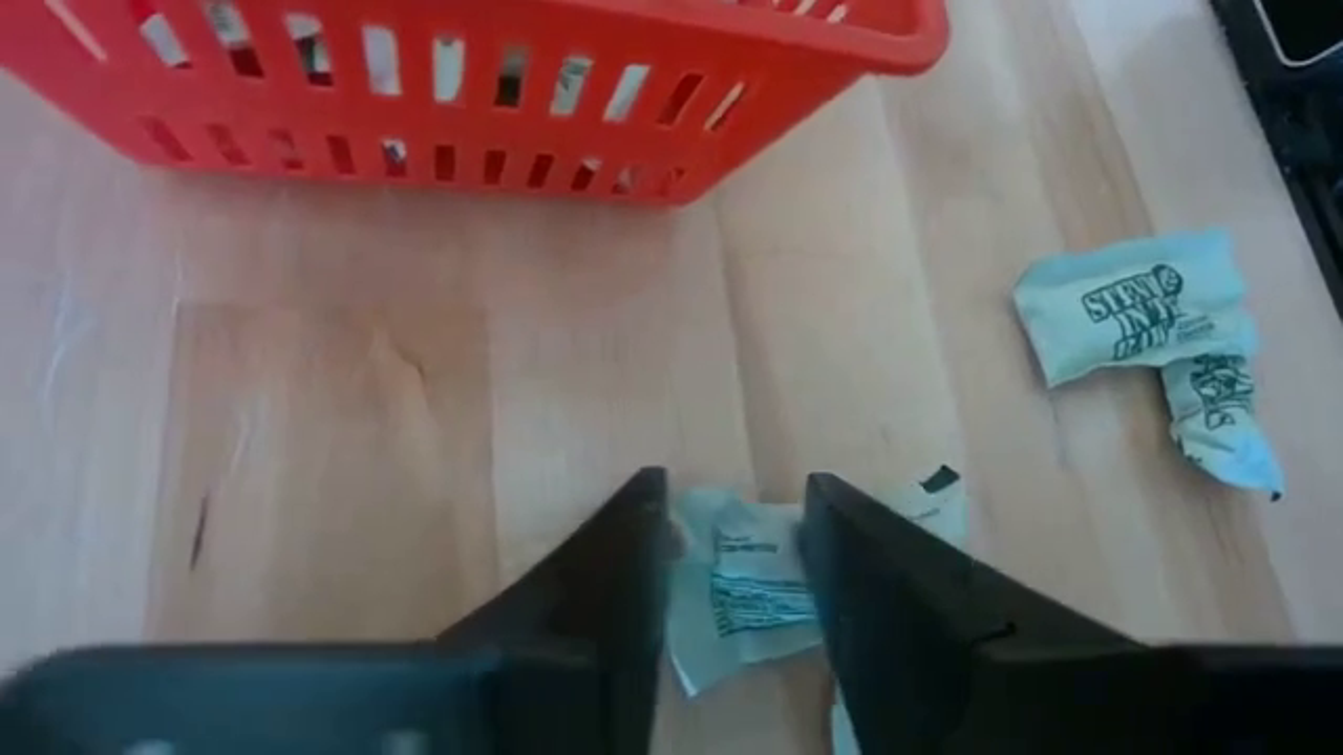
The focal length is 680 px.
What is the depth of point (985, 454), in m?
0.134
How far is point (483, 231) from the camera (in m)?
0.113
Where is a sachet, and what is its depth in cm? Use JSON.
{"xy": [725, 550], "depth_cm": 10.0}
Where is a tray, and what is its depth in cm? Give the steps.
Location: (483, 84)
Endpoints: (53, 103), (823, 103)
Apparent size = 823 - 53 = 770 px
True size ~ 9.1 cm
Distance from the camera = focal length * true size / apparent size = 680 * 9.1 / 770 = 8.0 cm
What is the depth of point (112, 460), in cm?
8.6
